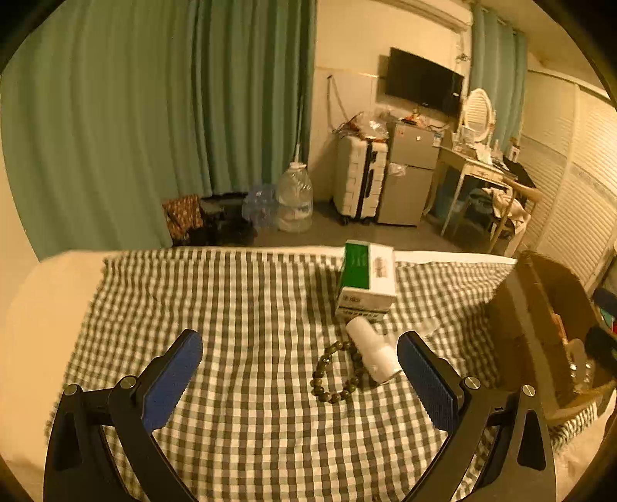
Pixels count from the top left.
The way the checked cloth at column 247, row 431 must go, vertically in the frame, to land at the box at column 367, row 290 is up.
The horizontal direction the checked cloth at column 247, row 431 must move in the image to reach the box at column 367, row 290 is right.
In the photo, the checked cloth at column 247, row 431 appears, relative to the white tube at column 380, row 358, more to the left.
